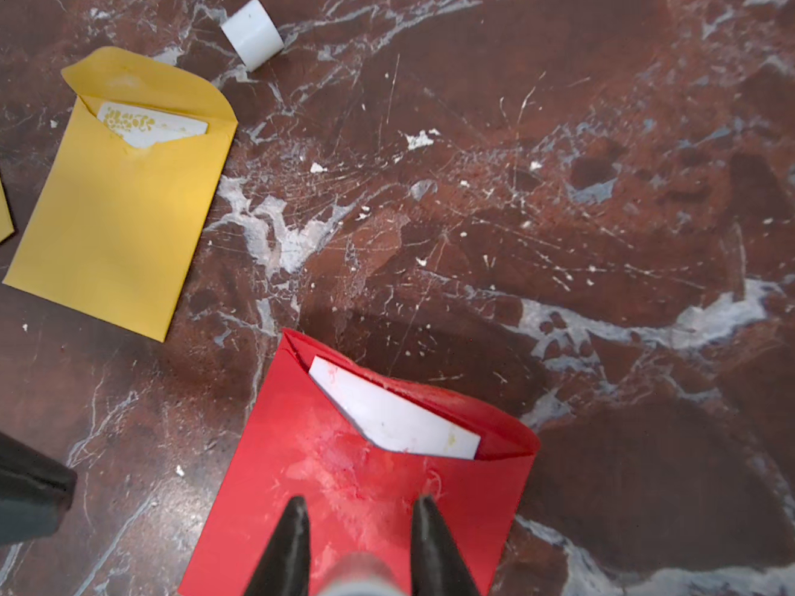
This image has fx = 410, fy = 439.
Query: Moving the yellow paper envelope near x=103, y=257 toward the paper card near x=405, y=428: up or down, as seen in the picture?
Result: Down
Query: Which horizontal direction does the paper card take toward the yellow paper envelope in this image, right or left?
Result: Left
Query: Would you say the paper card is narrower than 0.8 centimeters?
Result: No
